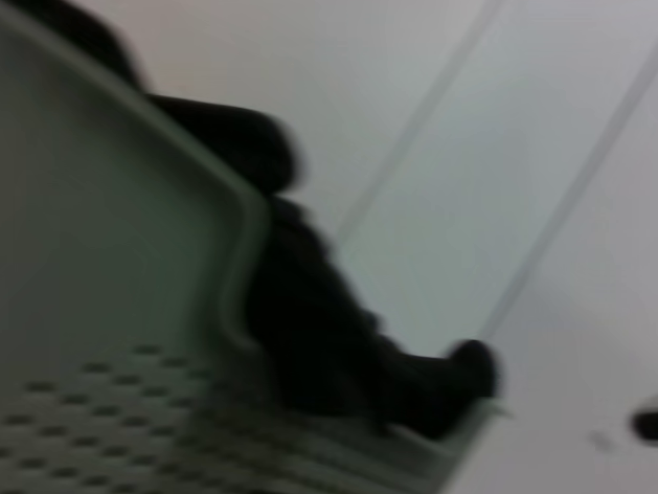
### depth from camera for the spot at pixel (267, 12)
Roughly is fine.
0.47 m

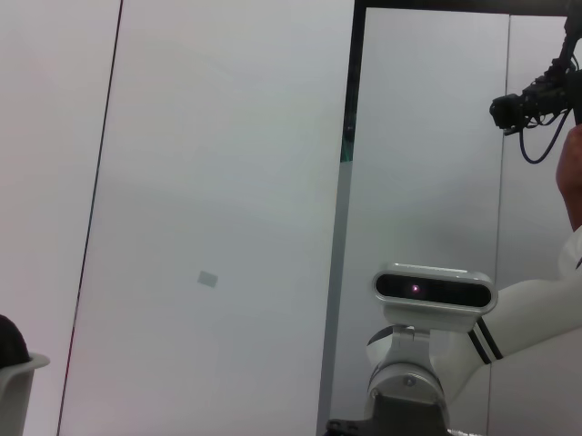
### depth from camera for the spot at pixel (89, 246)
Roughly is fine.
0.82 m

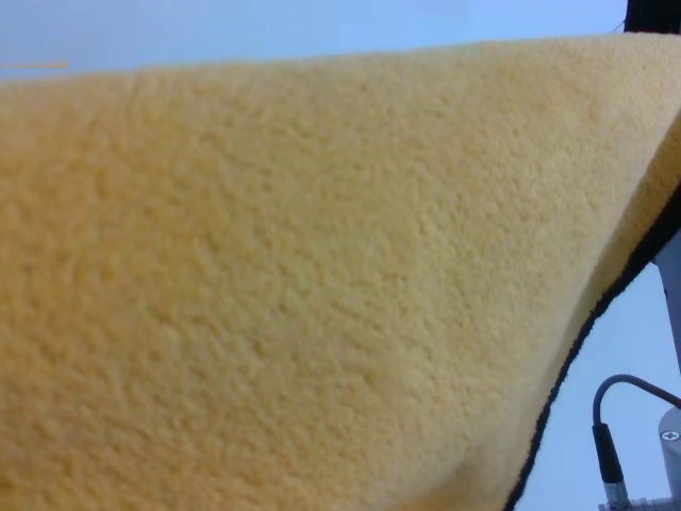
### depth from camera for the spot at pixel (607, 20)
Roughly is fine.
0.84 m

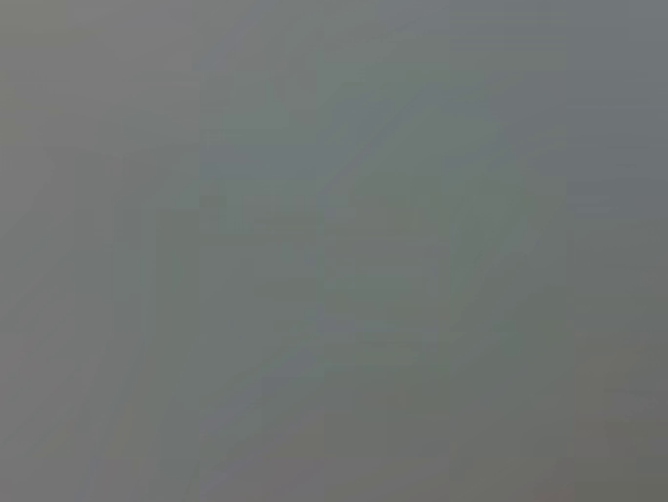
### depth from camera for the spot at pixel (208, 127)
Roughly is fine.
0.31 m

